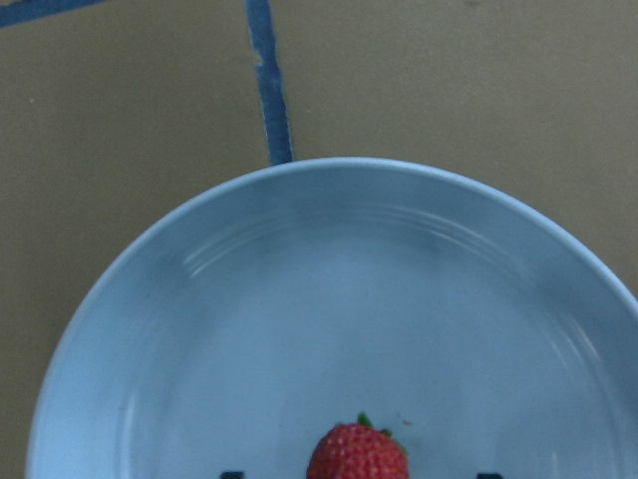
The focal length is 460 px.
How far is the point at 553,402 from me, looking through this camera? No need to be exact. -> Around 15 centimeters
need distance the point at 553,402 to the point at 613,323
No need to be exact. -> Around 3 centimeters
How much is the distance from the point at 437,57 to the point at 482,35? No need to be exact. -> Around 2 centimeters
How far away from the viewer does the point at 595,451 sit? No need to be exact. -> Around 14 centimeters
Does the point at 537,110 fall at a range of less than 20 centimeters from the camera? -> Yes
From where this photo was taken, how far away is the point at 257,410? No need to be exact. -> Around 16 centimeters
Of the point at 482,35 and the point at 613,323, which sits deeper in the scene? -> The point at 482,35
